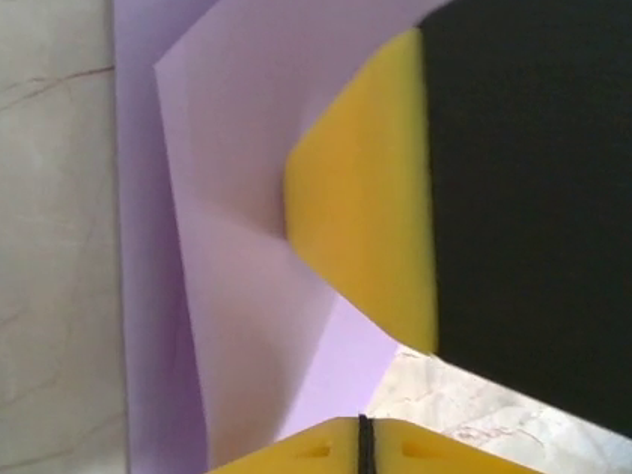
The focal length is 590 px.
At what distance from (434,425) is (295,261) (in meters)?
0.080

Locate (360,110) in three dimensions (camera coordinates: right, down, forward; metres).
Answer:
(0.005, -0.015, 0.070)

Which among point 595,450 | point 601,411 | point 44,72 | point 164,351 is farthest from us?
point 595,450

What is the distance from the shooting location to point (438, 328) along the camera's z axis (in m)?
0.064

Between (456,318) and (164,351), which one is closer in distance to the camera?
(456,318)

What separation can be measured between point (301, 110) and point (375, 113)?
51 mm

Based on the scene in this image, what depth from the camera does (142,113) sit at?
0.306ft

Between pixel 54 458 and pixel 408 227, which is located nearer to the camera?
pixel 408 227

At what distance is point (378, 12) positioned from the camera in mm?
126

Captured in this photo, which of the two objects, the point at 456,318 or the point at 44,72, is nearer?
the point at 456,318

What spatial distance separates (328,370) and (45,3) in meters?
0.090

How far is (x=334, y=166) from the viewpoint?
0.079m

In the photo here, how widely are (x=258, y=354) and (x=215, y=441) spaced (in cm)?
1.8

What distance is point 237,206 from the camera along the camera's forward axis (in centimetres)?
10.9

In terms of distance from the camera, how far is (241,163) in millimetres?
108

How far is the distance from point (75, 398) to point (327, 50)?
77 millimetres

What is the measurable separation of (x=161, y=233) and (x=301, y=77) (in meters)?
0.041

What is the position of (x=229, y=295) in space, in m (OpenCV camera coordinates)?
(-0.016, 0.011, 0.111)

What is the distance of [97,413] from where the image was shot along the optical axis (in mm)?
96

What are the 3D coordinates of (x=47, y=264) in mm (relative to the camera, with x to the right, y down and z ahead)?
(-38, 4, 87)

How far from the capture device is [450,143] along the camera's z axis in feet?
0.199

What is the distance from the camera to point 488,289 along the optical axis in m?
0.060

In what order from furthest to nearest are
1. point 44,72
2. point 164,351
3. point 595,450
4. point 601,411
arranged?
point 595,450 > point 164,351 > point 44,72 > point 601,411
